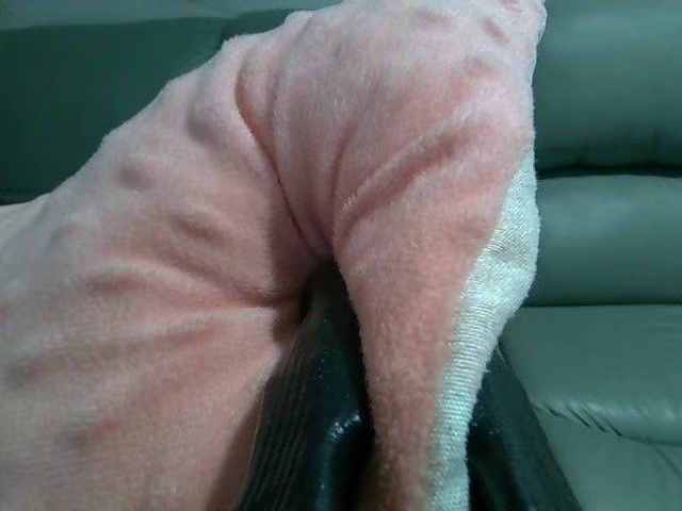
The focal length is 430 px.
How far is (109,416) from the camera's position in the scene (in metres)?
0.077

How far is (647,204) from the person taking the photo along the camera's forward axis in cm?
90.1

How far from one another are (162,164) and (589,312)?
3.180ft

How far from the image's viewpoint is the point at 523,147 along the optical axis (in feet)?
0.247

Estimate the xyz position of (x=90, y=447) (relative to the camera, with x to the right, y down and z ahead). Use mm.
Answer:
(-43, 34, 75)

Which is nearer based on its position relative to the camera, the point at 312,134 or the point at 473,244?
the point at 473,244

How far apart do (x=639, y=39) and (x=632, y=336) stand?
0.568 metres

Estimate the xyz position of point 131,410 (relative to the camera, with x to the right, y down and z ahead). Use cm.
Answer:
(-3.8, 2.9, 7.8)

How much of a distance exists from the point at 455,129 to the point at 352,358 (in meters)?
0.040

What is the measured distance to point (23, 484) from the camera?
0.237 feet

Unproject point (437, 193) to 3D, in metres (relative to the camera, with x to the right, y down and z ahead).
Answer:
(0.014, -0.009, 0.067)

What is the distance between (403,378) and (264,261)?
0.166 feet

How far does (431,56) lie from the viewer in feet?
0.276

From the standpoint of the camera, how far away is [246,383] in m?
0.083

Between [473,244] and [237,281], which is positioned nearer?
[473,244]

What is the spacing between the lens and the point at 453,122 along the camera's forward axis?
7.2 centimetres

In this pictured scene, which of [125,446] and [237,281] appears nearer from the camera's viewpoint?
[125,446]

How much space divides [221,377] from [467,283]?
0.165 ft

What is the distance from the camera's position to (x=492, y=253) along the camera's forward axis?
6.3cm

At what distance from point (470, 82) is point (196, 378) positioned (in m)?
0.074

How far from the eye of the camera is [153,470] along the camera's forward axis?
0.239ft
